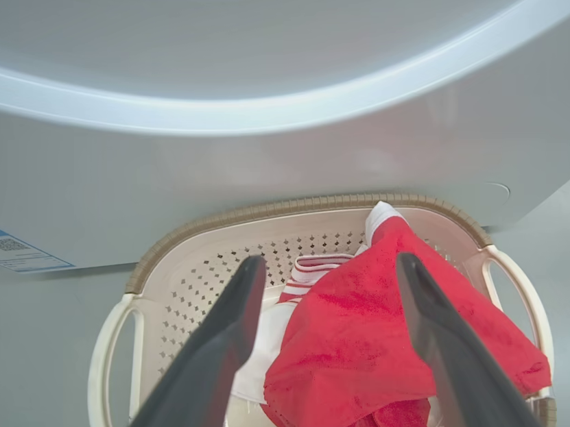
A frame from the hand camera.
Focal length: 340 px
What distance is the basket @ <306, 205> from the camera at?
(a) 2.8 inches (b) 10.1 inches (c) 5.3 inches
b
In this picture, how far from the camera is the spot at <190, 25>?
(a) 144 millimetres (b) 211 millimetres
a
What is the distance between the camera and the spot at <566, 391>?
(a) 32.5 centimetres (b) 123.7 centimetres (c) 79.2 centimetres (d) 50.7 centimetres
a
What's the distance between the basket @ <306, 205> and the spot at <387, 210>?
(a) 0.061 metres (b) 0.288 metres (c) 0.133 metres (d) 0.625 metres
a
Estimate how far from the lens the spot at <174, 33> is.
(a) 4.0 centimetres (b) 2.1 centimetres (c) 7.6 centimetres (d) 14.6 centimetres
d
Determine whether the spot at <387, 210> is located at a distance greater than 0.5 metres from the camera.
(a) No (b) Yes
a
